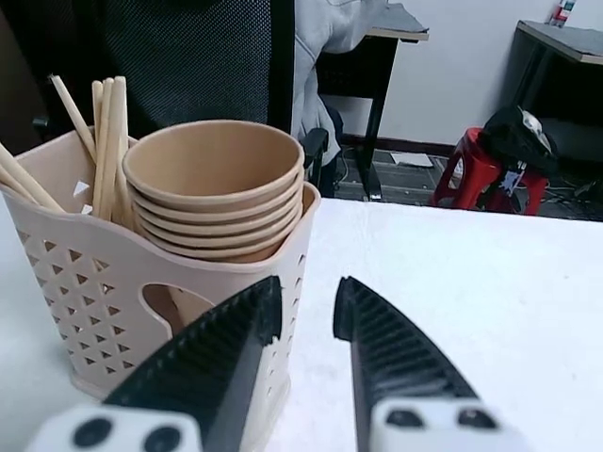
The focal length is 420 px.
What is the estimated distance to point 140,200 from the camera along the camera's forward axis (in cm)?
17.0

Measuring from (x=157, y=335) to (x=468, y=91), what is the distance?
7.423 feet

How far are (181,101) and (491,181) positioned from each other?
1141 millimetres

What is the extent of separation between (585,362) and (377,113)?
1.776 metres

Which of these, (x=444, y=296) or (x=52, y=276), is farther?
(x=444, y=296)

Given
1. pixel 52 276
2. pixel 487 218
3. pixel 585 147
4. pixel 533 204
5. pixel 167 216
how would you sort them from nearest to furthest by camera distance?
pixel 167 216 < pixel 52 276 < pixel 487 218 < pixel 533 204 < pixel 585 147

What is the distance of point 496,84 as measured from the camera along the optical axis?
2.138m

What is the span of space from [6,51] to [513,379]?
1.259 m

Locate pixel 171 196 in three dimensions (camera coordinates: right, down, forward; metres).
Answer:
(-0.052, -0.011, 0.159)

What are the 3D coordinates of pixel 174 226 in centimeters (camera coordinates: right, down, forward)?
(-5.4, 0.0, 16.8)

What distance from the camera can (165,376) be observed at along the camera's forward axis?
3.55 inches

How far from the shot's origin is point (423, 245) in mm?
470

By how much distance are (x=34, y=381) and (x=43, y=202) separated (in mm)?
146

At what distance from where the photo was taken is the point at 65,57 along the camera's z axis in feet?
2.254

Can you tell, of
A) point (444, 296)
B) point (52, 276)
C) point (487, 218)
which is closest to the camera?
point (52, 276)

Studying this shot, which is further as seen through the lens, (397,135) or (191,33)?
(397,135)

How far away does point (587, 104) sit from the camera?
1.993m

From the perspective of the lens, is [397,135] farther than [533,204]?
Yes

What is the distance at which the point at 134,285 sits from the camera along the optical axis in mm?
204

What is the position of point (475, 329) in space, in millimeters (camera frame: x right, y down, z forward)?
(146, 91, 376)

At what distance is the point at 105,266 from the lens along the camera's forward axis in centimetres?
20.7

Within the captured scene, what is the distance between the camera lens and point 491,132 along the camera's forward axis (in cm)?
144.7

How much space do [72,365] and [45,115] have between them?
699 mm
